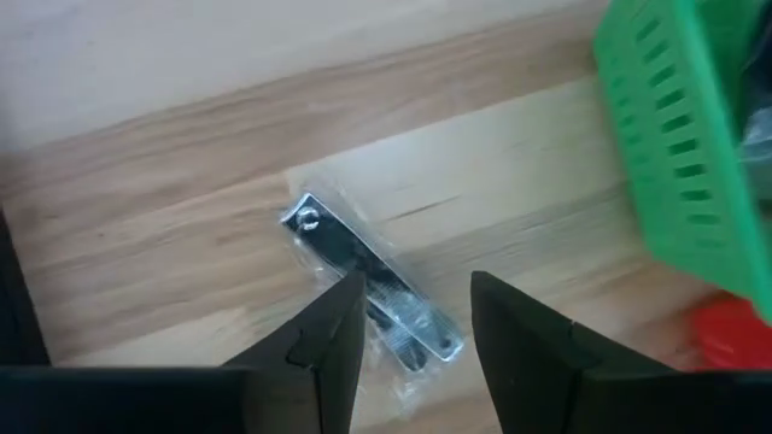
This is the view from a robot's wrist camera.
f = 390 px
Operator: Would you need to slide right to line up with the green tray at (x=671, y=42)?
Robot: yes
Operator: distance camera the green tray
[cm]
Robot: 10.6 centimeters
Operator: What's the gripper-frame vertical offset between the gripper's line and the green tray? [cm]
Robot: up by 6.5 centimeters
